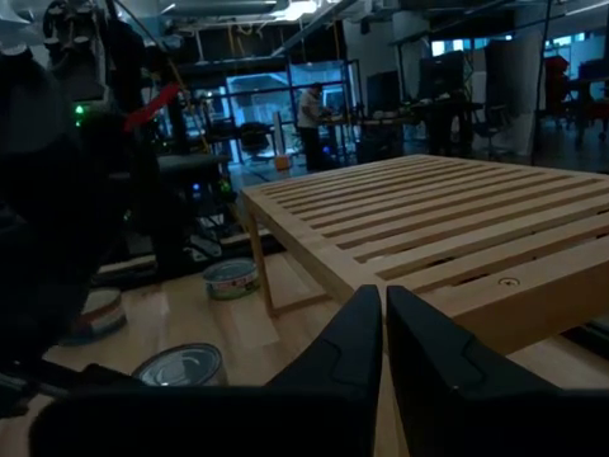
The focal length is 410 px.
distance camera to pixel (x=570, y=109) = 132 in
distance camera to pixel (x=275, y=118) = 171 in
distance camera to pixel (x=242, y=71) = 173 in
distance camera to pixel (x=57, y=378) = 10 in
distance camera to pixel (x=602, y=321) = 15 in
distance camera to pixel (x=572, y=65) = 139 in
